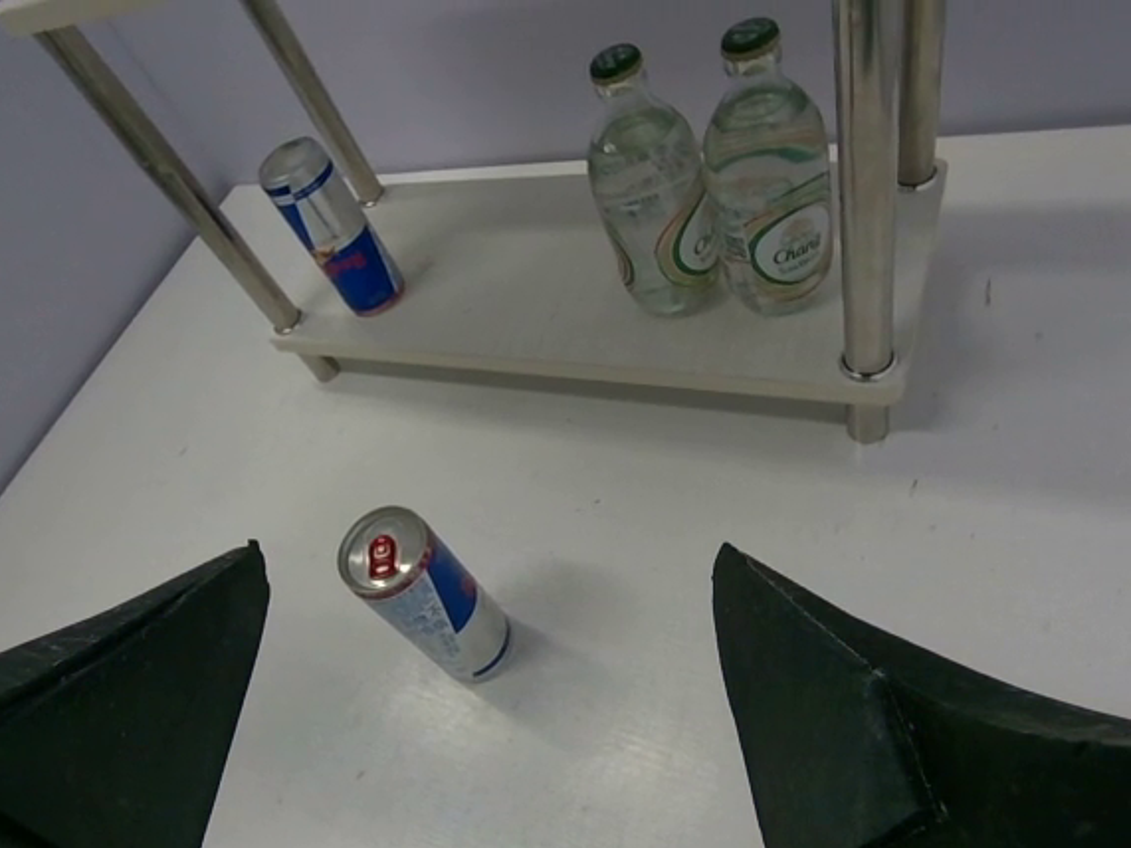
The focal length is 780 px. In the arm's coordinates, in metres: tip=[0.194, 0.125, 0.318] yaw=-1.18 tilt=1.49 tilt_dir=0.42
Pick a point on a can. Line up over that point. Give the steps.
Can: at (399, 565)
Going straight down, the gripper lands at: (735, 845)
Error right in the picture ≈ -0.128 m
Error up in the picture ≈ 0.117 m
Picture right, in the arm's axes = (cos(yaw), sin(yaw)) = (cos(-1.18), sin(-1.18)) = (0.381, -0.925)
Picture up, in the arm's axes = (-sin(yaw), cos(yaw)) = (0.925, 0.381)
Move = error right * picture right + error up * picture up = -0.128 * (0.381, -0.925) + 0.117 * (0.925, 0.381) = (0.059, 0.163) m
Goal = tip + move = (0.194, 0.125) + (0.059, 0.163) = (0.253, 0.288) m
Length of the move = sqrt(0.059^2 + 0.163^2) = 0.173 m
Lined up before moving (within 0.02 m)? 0.173 >= 0.02, so no
